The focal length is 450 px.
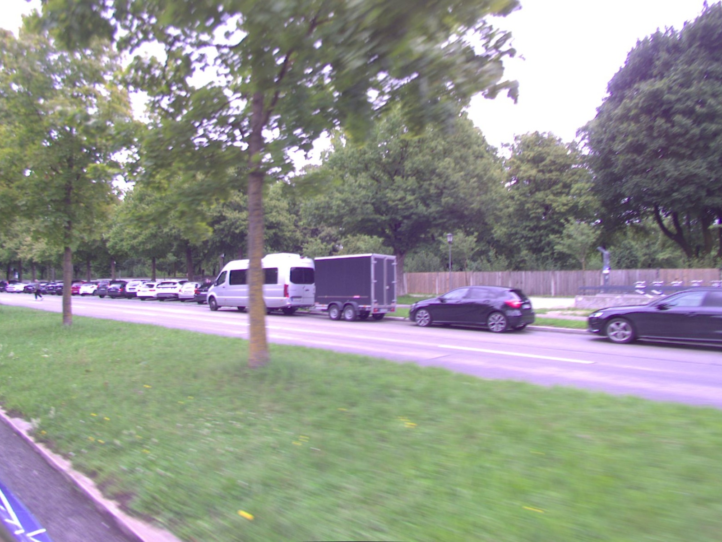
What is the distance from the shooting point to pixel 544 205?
33907 millimetres

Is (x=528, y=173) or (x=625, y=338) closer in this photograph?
(x=625, y=338)

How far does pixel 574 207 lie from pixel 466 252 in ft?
27.6

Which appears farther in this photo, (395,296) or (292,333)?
(395,296)

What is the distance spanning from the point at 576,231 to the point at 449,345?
21129mm

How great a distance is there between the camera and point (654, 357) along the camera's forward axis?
9.01 m

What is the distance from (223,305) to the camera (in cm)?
2332

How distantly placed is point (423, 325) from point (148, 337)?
8.81 m

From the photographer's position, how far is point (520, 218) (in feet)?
118

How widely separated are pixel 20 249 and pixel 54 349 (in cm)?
7937

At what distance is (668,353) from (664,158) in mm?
23764

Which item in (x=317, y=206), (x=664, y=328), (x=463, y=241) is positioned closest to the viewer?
(x=664, y=328)

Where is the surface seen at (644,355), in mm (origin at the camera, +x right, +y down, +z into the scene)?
(5842, 1690, 9338)

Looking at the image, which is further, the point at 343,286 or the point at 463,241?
the point at 463,241

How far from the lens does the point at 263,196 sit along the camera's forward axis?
7059mm

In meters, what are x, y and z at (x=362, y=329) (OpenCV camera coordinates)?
(0.05, 1.89, 14.98)

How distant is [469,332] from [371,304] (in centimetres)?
439

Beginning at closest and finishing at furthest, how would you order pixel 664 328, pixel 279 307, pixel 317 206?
1. pixel 664 328
2. pixel 279 307
3. pixel 317 206

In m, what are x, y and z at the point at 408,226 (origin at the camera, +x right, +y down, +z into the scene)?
(2.42, -2.23, 22.91)

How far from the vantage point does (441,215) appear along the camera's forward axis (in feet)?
74.6

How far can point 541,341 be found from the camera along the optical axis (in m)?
11.8

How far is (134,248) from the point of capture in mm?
36778

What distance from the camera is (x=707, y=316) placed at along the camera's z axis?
10.3m
